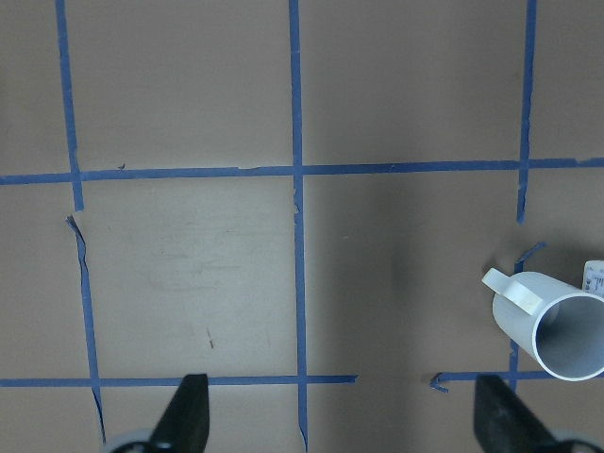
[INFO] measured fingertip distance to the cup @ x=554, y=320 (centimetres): 41.3
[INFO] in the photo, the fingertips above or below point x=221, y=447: above
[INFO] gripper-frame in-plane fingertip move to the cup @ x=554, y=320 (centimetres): right by 26.2 / down by 7.7
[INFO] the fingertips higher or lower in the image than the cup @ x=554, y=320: lower
